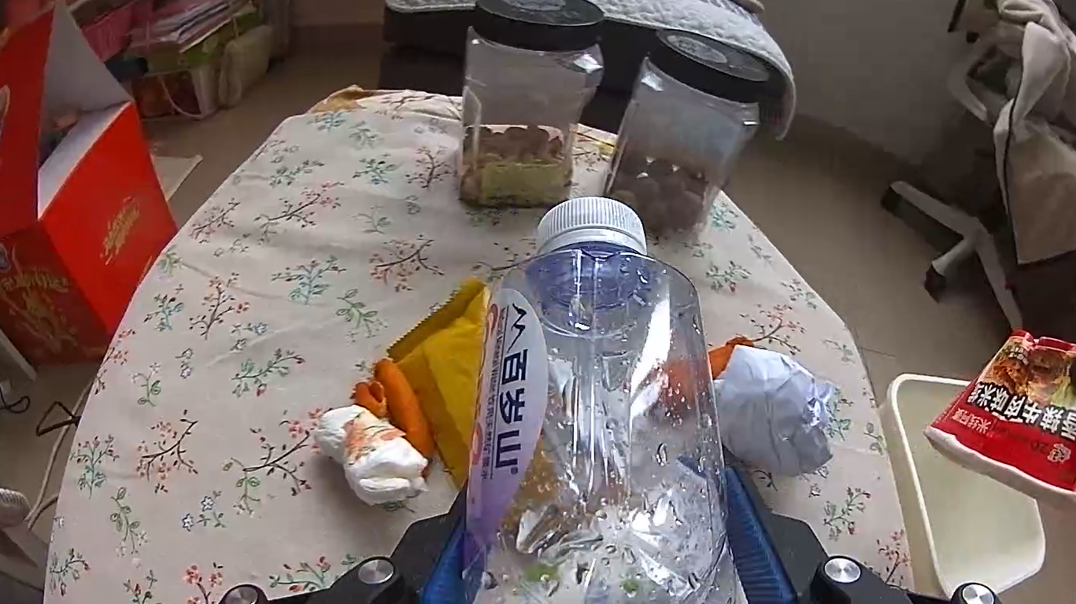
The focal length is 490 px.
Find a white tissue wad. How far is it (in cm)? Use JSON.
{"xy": [778, 414], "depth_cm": 26.3}
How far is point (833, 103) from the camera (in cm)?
113.1
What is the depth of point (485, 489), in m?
0.09
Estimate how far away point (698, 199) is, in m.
0.39
